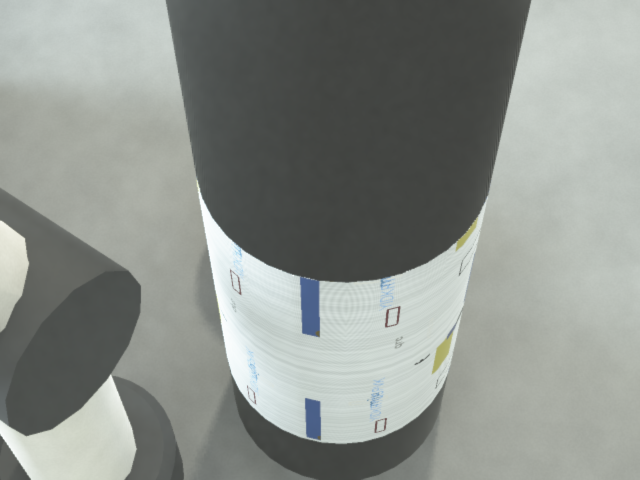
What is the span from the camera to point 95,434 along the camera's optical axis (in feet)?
1.114

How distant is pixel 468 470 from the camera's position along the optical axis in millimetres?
418

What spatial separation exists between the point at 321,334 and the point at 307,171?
80mm

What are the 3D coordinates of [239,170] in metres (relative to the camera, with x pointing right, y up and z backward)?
(-0.020, 0.017, -0.258)

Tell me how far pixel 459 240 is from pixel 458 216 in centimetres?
1.5

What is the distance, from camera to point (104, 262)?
28.0 centimetres

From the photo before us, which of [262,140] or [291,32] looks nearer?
[291,32]

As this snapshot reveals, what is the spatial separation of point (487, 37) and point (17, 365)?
13.8 centimetres

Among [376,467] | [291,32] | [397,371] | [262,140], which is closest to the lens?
[291,32]

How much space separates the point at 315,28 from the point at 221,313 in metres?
0.163

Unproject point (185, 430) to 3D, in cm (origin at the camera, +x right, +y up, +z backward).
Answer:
(-5.5, -7.8, -42.8)

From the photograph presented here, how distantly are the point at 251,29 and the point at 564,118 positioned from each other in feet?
1.074

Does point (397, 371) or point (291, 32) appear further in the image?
point (397, 371)

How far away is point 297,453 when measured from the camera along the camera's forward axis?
1.309ft

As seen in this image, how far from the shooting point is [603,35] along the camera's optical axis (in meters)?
0.548

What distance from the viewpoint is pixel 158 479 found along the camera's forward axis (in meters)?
0.381

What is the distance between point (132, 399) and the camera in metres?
0.398

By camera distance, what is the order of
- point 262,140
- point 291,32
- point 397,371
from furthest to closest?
point 397,371, point 262,140, point 291,32

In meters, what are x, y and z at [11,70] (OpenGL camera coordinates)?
(-0.159, 0.087, -0.536)

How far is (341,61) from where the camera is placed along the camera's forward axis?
21.7 cm

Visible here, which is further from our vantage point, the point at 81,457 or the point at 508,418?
the point at 508,418

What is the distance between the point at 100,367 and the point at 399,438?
0.455ft

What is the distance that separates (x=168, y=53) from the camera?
54.2cm
